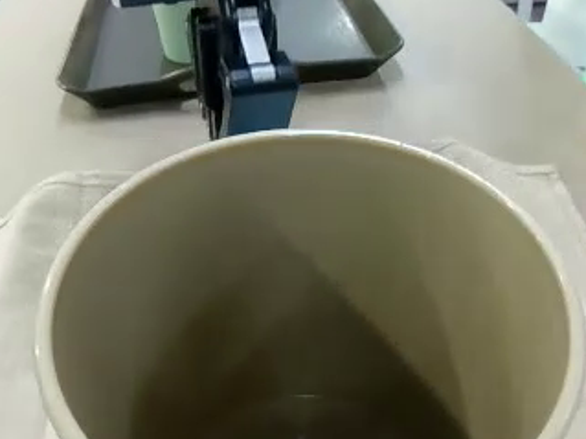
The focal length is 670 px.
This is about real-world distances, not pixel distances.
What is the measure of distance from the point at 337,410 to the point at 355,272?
0.046 metres

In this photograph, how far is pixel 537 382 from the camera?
0.101 meters

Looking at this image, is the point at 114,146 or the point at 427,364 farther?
the point at 114,146

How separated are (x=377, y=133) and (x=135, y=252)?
37.6cm

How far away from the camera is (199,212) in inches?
5.03

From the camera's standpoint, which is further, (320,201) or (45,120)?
(45,120)

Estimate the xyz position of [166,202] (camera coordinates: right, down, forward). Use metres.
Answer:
(-0.023, -0.003, 0.121)

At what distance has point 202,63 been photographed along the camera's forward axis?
311mm

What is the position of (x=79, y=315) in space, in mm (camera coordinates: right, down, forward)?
(-35, 15, 104)

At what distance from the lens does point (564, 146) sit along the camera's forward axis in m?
0.460

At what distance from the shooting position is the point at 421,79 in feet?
1.781

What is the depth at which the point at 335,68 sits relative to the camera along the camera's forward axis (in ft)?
1.728

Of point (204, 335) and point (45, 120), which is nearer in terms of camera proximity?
point (204, 335)

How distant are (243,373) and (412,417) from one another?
42 millimetres

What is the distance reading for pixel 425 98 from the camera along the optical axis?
518 millimetres

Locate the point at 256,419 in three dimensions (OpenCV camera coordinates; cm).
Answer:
(-0.9, 5.2, 16.6)

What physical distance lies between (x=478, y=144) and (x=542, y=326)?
38.0 centimetres

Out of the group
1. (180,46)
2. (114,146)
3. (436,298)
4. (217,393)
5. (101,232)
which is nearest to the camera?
(101,232)

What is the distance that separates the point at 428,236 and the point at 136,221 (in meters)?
0.055

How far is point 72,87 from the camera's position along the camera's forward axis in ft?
1.689

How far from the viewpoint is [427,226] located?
12.7 cm

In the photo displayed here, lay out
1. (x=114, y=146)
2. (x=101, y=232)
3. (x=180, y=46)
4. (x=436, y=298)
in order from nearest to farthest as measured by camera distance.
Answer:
(x=101, y=232) < (x=436, y=298) < (x=114, y=146) < (x=180, y=46)

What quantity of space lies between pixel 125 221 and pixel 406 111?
411 mm
